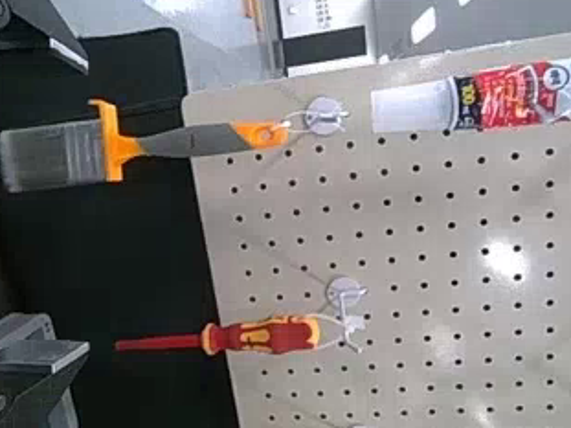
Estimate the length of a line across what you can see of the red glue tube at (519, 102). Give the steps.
True size ≈ 3.9 cm
Opposite edges: (516, 65), (521, 125)
Size in the image = sqrt((521 - 516)^2 + (125 - 65)^2) = 60 px
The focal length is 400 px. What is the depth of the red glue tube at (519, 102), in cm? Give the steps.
Distance from the camera = focal length * true size / size in the image = 400 * 3.9 / 60 = 26.0 cm
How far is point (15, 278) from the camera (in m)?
0.467
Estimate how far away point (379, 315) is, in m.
0.405
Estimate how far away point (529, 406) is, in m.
0.407
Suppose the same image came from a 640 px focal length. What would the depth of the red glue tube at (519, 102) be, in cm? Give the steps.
Distance from the camera = focal length * true size / size in the image = 640 * 3.9 / 60 = 41.6 cm
